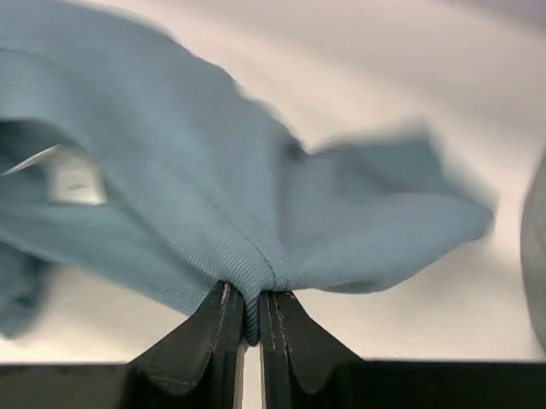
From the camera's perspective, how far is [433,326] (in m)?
0.39

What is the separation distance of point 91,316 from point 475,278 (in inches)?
12.87

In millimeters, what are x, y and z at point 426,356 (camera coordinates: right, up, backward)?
(127, -127, -382)

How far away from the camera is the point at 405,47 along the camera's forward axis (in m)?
0.45

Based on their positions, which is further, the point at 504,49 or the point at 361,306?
the point at 504,49

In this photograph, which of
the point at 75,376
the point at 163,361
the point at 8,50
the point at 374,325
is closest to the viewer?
the point at 75,376

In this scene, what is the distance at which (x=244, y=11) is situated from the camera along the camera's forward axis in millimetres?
446

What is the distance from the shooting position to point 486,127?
0.43 meters

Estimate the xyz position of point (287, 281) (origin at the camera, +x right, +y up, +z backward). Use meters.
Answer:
(0.004, -0.022, -0.130)

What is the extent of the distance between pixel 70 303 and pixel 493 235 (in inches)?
14.50

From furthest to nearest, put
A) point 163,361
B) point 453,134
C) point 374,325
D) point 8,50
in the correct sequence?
point 453,134
point 374,325
point 8,50
point 163,361

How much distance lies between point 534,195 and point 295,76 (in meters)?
0.24

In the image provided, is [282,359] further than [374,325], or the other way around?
[374,325]

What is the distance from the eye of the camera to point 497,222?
41.4 cm

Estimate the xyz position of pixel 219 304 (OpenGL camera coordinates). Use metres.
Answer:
(-0.013, -0.025, -0.112)

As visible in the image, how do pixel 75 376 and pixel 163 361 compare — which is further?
pixel 163 361

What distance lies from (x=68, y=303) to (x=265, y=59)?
280mm

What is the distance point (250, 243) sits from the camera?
13.6 cm

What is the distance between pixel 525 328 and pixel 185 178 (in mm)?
356

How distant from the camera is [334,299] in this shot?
38.8 cm

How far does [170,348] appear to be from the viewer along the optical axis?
0.09 meters

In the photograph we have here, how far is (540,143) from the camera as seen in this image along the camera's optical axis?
1.425 feet

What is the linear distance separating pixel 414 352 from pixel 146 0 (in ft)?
1.32
